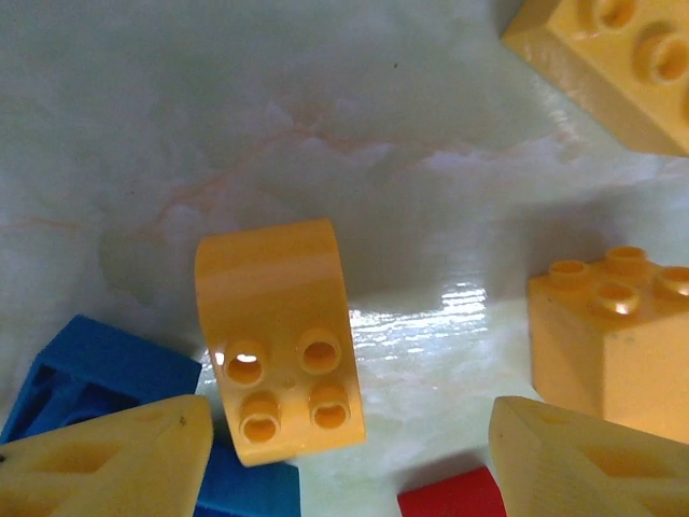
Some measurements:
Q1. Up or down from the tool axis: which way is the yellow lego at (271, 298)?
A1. up

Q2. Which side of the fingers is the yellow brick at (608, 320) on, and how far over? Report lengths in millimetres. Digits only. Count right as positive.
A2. 57

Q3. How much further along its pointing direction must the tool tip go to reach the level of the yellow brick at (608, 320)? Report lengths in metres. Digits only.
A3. 0.007

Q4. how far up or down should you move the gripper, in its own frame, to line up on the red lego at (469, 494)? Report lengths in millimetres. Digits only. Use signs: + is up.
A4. -56

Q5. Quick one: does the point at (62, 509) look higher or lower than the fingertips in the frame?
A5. Lower.

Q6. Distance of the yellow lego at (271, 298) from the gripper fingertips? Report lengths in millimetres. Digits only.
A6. 27

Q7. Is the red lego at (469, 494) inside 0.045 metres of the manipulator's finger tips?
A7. Nope.

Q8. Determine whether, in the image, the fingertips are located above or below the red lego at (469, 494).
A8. Above.

